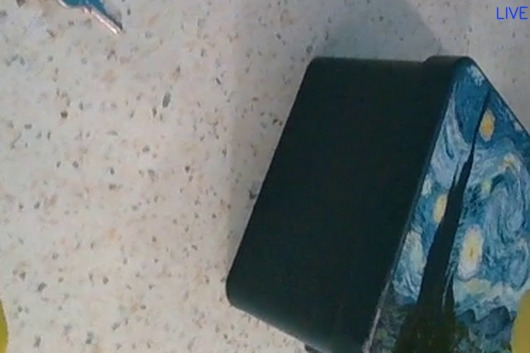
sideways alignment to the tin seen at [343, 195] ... right: 0.034 metres
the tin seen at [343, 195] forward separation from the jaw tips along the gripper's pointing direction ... 0.117 metres
